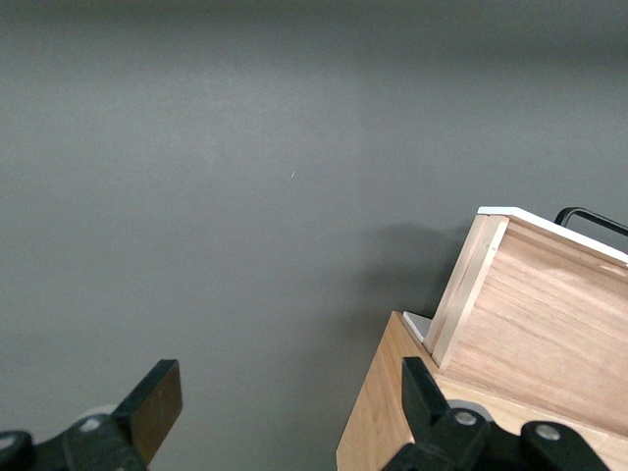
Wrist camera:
[INFO] fingers-to-black bar handle at (x=563, y=216) vertical offset, gripper frame (centimetres; positive means down): -6.6
[INFO] the black bar handle at (x=563, y=216) ahead of fingertips along the gripper's pointing direction (centimetres): 26.3
[INFO] left or right from the jaws to the black bar handle at (x=563, y=216): right
